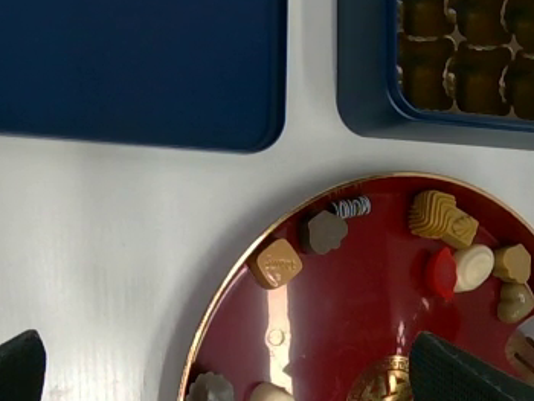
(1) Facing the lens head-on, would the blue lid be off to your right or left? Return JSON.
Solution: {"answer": "right"}
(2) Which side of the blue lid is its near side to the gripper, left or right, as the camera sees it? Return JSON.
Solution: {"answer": "right"}
